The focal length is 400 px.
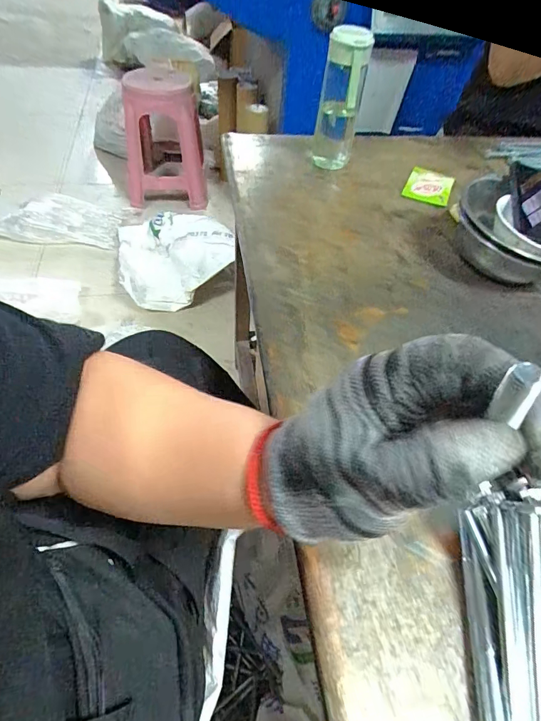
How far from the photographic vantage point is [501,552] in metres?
0.313

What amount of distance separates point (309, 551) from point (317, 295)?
312mm

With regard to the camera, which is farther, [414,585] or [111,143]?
[111,143]

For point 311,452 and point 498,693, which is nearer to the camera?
point 311,452

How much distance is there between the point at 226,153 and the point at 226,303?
765 mm

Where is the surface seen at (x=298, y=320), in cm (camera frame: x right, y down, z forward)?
(3.6, -5.0, 50.6)

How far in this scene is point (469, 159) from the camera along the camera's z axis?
2.749ft

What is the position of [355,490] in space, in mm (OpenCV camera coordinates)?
(33, 51, 157)

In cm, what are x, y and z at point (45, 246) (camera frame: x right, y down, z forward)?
(-93.8, -47.4, 168.4)

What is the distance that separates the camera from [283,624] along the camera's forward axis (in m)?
0.573

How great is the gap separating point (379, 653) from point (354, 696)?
0.034 meters

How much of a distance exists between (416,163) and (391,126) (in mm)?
1060

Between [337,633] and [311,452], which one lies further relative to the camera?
[337,633]

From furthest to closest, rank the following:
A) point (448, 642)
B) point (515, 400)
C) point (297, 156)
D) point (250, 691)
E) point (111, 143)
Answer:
point (111, 143) → point (297, 156) → point (250, 691) → point (448, 642) → point (515, 400)

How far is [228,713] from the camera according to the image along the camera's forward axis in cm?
63.0

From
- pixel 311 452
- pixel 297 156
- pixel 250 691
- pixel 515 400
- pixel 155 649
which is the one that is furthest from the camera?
pixel 297 156

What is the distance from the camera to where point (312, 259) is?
1.904ft

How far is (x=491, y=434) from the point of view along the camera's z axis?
135 mm

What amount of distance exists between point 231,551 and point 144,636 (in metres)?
0.128

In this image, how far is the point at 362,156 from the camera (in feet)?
2.595

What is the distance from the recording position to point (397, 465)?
14.3 centimetres

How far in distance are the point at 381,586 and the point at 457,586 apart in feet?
0.212

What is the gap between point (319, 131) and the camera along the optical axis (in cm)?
74.4
